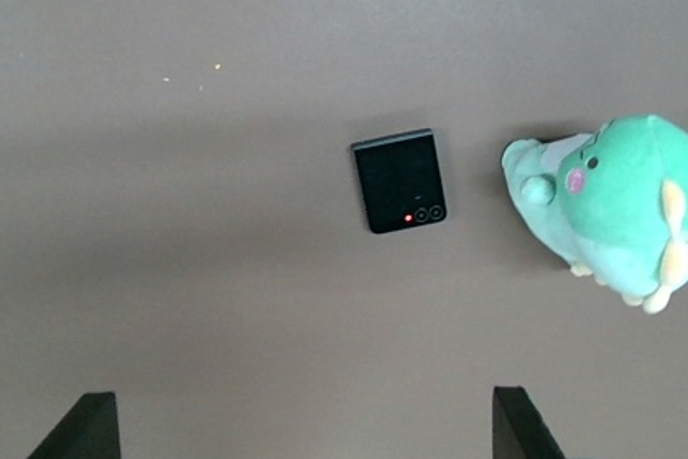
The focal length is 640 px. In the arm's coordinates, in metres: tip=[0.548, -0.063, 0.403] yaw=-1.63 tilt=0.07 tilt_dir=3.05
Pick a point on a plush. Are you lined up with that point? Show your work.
Plush: pixel (619, 199)
Where the gripper would land: (331, 155)
Gap right in the picture ≈ 0.181 m
Gap up in the picture ≈ -0.002 m
Picture right, in the arm's axes = (cos(yaw), sin(yaw)) = (cos(-1.63), sin(-1.63)) = (-0.059, -0.998)
Picture up, in the arm's axes = (-sin(yaw), cos(yaw)) = (0.998, -0.059)
Move = gap right × picture right + gap up × picture up = 0.181 × (-0.059, -0.998) + (-0.002) × (0.998, -0.059) = (-0.013, -0.181) m
Target = tip + move = (0.548, -0.063) + (-0.013, -0.181) = (0.535, -0.244) m
Length of the move = √((-0.013)² + (-0.181)²) = 0.181 m
Lined up (within 0.02 m)? 0.181 ≥ 0.02, so no
